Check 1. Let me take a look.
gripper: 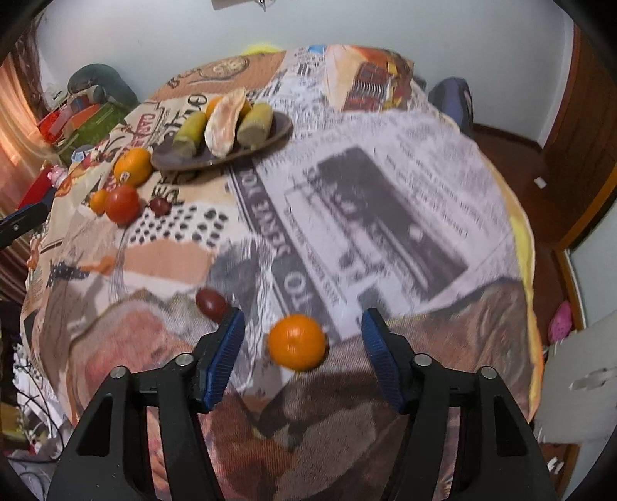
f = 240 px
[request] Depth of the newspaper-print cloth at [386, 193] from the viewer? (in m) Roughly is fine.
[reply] Approximately 0.20 m
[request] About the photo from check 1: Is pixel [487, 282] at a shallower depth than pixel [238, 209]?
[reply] Yes
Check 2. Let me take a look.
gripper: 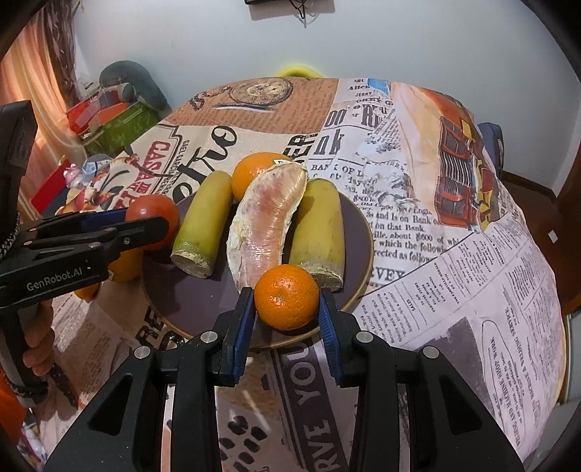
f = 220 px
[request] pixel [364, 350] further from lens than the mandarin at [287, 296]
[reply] No
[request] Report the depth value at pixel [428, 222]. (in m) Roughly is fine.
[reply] Approximately 0.18 m
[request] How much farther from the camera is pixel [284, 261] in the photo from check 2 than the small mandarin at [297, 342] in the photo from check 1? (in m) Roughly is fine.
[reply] 0.03 m
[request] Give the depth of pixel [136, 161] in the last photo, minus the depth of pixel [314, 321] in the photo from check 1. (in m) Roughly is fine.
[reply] 0.17 m
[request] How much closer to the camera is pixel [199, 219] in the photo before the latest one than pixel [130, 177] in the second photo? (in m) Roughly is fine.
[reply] 0.10 m
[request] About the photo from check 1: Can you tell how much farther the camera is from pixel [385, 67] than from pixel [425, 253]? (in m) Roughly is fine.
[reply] Approximately 0.21 m
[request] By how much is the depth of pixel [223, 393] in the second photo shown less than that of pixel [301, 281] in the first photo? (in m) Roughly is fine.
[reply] 0.05 m
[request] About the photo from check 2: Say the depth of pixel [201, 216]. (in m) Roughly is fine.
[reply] Approximately 0.17 m
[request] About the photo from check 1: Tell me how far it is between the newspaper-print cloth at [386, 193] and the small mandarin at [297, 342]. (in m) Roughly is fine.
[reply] Approximately 0.15 m
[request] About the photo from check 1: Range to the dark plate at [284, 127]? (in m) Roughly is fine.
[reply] Approximately 0.26 m
